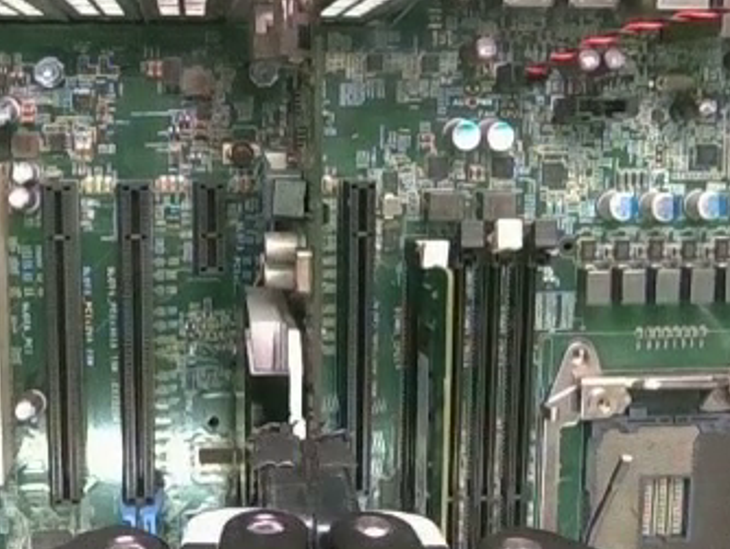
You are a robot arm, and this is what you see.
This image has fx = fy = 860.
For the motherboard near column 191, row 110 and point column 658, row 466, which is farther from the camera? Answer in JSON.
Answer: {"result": "point column 658, row 466"}
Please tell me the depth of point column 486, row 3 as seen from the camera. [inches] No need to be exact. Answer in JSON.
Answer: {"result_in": 9}
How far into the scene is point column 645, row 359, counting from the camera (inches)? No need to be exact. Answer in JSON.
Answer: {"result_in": 11}
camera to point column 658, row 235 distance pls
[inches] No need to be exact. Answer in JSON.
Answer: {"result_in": 10}
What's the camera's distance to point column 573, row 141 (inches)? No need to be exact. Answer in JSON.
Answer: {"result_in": 10}
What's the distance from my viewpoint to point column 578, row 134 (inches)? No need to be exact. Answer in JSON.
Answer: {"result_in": 10}
